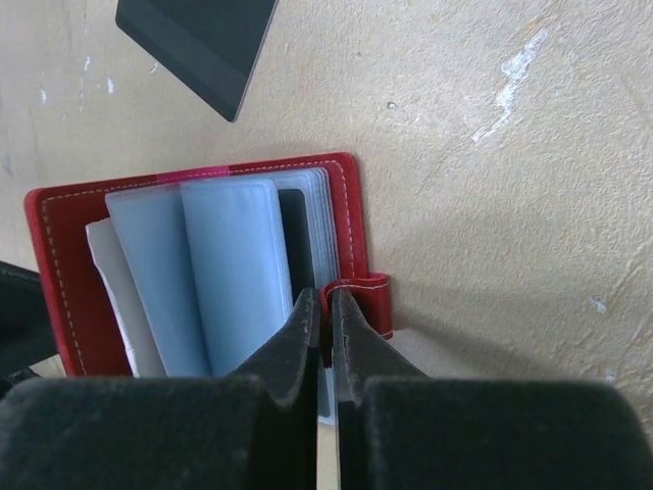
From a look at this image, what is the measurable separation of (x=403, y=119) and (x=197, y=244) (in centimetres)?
8.8

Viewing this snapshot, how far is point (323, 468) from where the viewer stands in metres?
0.077

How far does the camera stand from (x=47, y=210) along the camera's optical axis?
135mm

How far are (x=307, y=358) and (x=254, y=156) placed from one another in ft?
0.333

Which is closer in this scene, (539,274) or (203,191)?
(539,274)

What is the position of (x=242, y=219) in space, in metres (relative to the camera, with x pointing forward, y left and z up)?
(0.154, 0.029, 0.009)

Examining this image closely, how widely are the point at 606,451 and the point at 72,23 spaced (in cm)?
27.0

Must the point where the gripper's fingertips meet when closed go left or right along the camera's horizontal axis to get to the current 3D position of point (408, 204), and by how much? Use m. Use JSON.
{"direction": "right", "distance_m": 0.025}

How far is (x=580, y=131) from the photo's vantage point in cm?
10.6

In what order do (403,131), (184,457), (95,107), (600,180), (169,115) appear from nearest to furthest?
(184,457)
(600,180)
(403,131)
(169,115)
(95,107)

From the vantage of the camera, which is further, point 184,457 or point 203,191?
point 203,191

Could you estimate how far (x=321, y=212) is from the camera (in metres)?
0.145

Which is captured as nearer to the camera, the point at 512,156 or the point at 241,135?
the point at 512,156

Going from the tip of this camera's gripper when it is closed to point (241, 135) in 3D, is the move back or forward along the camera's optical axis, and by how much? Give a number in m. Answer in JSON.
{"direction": "forward", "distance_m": 0.022}

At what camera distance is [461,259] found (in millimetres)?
131

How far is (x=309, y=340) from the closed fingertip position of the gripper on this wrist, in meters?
0.052

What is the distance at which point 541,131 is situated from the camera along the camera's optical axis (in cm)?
11.1

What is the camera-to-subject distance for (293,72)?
15.1cm

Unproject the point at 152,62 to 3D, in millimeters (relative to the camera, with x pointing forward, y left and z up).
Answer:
(192, 75, 79)

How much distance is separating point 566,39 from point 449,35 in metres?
0.029

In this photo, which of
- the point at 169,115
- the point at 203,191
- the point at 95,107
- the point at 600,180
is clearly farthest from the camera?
the point at 95,107

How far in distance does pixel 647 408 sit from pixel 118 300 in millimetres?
156

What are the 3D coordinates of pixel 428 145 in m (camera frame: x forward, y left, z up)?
(0.129, -0.029, 0.029)

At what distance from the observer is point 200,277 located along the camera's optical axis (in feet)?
0.560

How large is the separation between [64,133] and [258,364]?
231 millimetres

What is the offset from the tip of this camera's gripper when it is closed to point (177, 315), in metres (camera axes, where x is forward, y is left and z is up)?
(0.015, 0.056, -0.009)

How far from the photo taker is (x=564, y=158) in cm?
10.9
